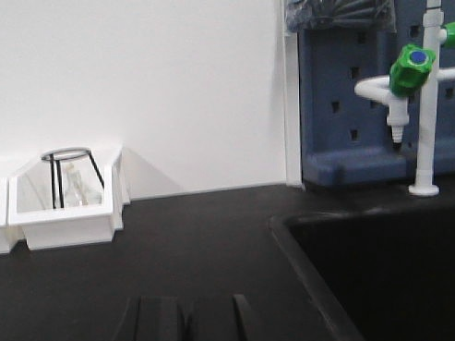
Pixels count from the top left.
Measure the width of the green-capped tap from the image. 0.039 m
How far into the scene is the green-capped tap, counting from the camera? 0.513 m
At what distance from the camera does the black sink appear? 0.754 m
